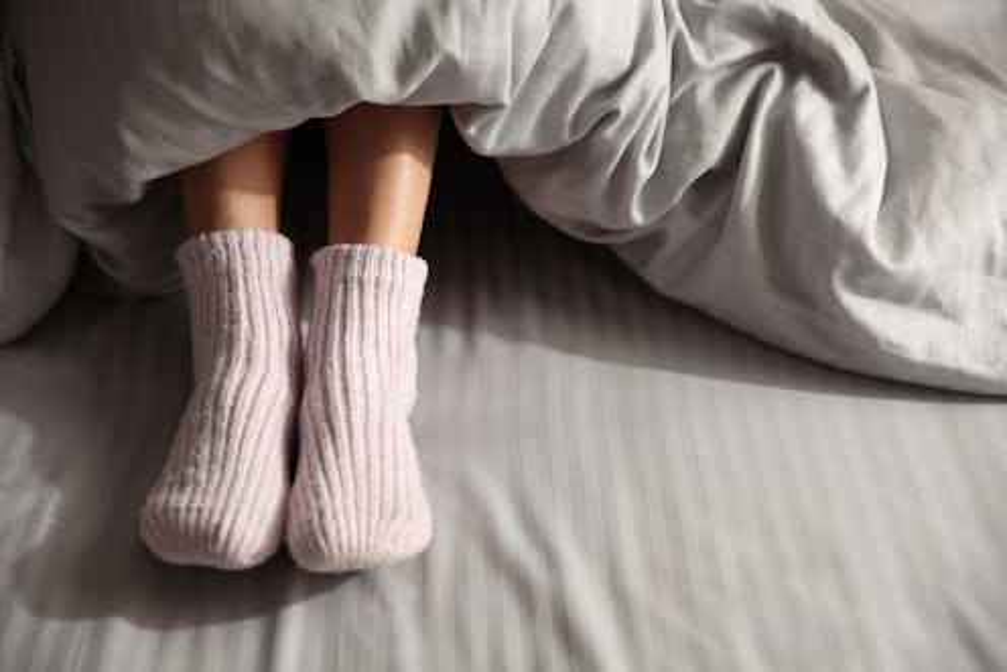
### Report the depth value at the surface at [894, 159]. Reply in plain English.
The surface at [894, 159] has a depth from the camera of 123.5 cm.

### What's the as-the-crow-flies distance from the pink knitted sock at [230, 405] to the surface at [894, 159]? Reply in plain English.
The pink knitted sock at [230, 405] and the surface at [894, 159] are 53.0 cm apart.

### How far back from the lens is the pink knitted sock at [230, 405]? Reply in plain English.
The range from the camera to the pink knitted sock at [230, 405] is 111.2 cm.

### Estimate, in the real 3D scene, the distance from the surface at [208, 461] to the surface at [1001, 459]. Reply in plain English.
The straight-line distance between the surface at [208, 461] and the surface at [1001, 459] is 56.8 cm.

